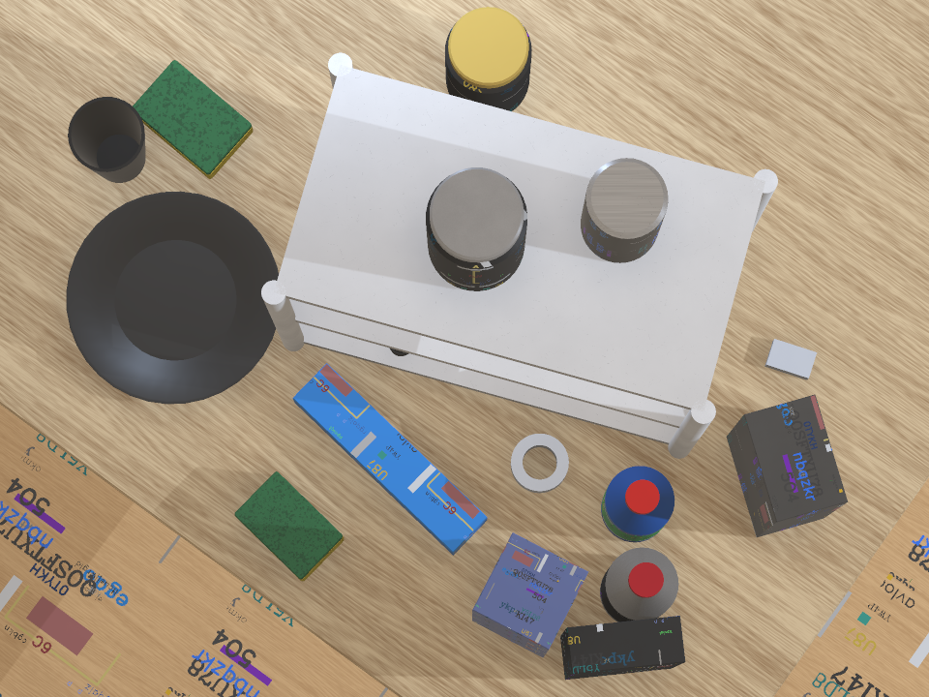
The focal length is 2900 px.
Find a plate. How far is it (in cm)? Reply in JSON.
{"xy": [171, 297], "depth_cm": 271.1}
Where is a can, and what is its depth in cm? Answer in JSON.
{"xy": [623, 210], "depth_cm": 231.6}
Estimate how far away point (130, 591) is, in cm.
327.7
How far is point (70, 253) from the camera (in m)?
2.722
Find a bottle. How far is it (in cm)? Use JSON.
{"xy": [637, 503], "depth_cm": 256.0}
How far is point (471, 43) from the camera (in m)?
2.615
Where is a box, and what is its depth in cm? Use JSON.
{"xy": [786, 466], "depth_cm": 251.6}
